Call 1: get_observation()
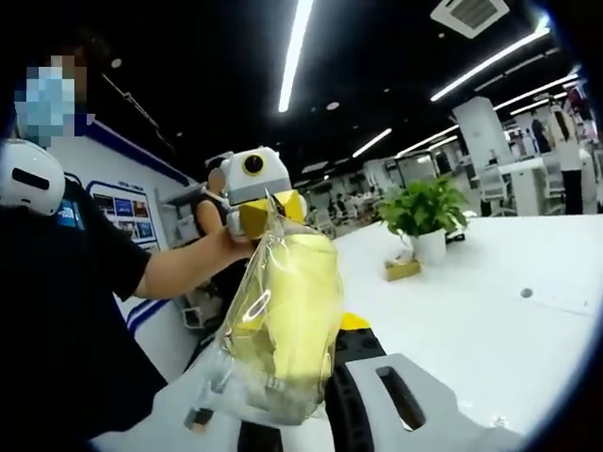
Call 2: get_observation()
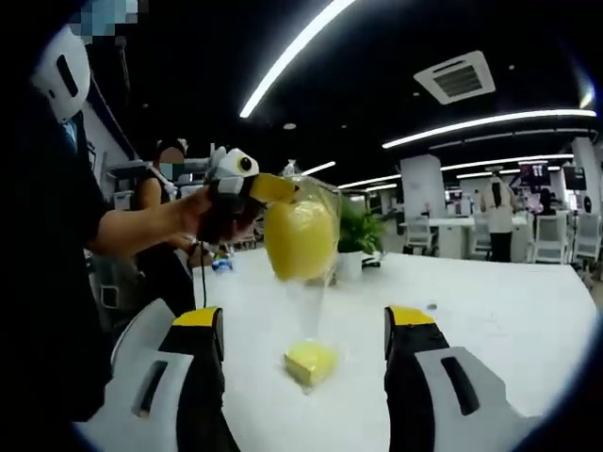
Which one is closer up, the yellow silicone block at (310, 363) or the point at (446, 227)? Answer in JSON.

{"result": "yellow silicone block at (310, 363)"}

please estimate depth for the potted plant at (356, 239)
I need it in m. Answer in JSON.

{"result_m": 0.81}

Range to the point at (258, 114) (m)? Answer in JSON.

{"result_m": 2.96}

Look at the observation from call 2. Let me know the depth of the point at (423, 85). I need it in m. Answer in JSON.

{"result_m": 1.61}

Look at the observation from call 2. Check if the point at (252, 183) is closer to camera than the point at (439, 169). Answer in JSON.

{"result": true}

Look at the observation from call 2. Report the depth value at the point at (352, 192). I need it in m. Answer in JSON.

{"result_m": 5.45}

